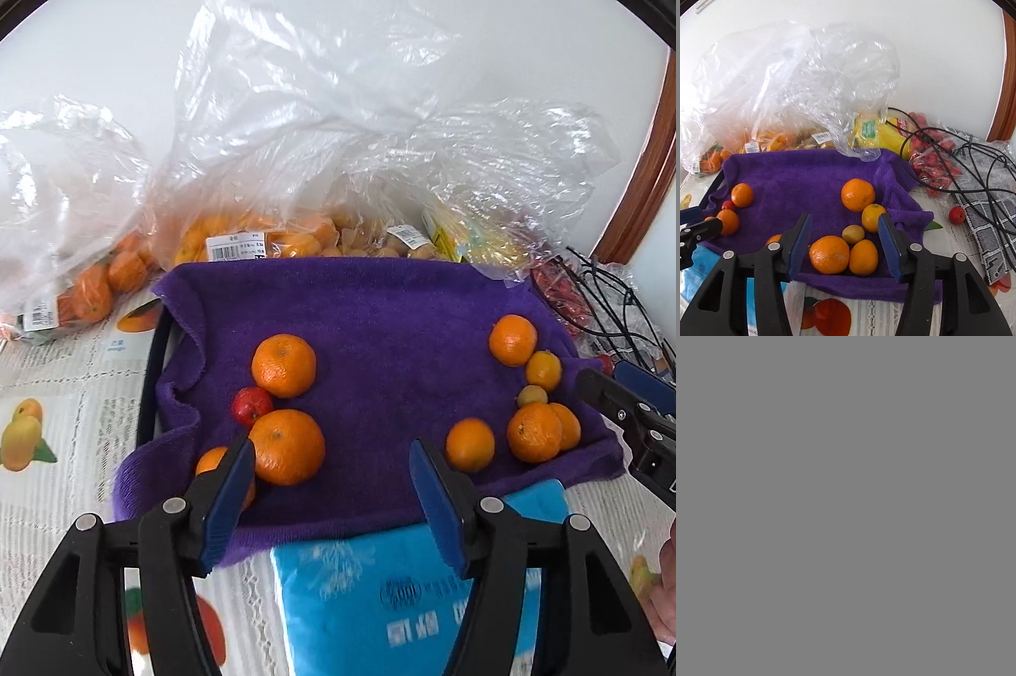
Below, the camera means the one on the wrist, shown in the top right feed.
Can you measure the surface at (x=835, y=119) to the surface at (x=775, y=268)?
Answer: about 6.2 in
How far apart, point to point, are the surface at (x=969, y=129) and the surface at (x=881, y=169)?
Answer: about 13.8 in
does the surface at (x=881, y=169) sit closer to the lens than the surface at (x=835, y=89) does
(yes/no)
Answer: no
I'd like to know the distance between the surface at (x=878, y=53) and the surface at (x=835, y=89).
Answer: about 2.6 in
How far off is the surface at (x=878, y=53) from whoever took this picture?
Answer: about 5.5 in
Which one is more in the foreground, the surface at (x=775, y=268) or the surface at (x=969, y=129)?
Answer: the surface at (x=775, y=268)
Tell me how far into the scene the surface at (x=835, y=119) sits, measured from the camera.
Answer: about 6.9 in
